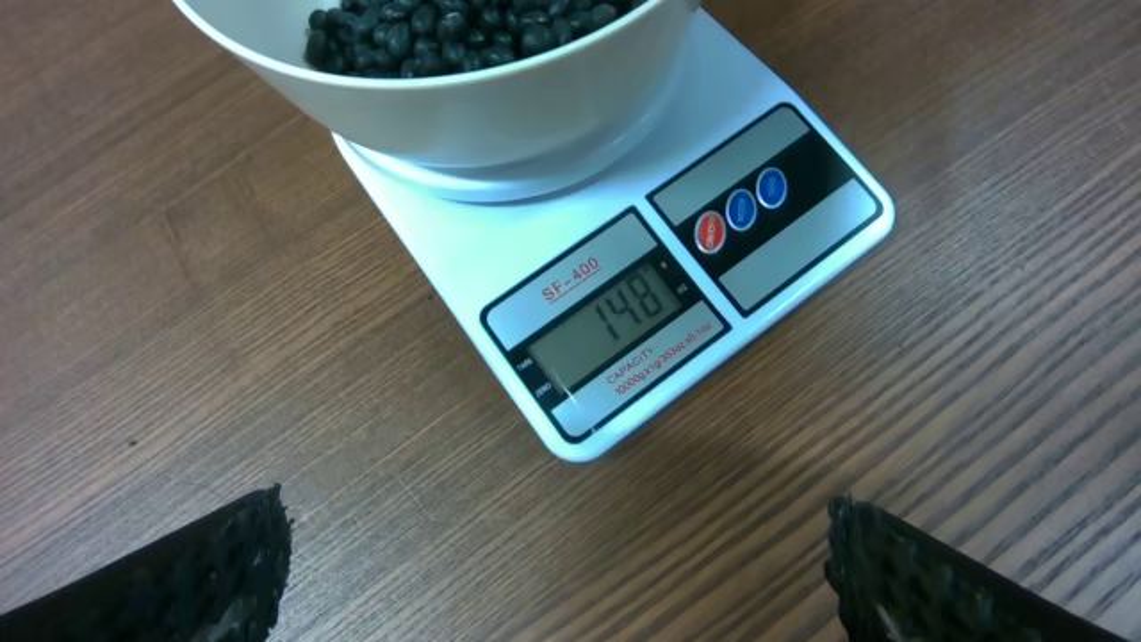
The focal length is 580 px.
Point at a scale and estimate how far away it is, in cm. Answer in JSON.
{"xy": [612, 279], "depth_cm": 20.0}
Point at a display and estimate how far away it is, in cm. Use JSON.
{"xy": [628, 309], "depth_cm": 19.8}
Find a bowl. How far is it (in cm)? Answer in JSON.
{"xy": [492, 116], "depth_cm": 14.5}
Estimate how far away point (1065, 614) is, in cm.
6.2
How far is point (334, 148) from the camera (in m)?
0.251
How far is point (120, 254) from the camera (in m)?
0.241
